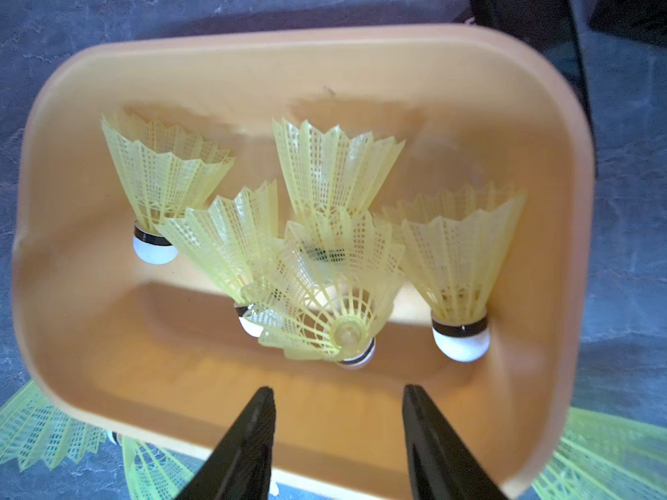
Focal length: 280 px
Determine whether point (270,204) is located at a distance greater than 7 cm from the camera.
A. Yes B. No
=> A. Yes
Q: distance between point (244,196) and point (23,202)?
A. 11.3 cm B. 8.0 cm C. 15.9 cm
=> A. 11.3 cm
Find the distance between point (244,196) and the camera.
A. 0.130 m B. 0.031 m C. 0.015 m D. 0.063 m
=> A. 0.130 m
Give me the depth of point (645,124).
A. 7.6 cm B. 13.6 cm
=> B. 13.6 cm
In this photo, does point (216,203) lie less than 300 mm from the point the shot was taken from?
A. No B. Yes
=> B. Yes
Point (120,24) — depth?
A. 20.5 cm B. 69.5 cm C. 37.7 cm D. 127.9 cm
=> A. 20.5 cm
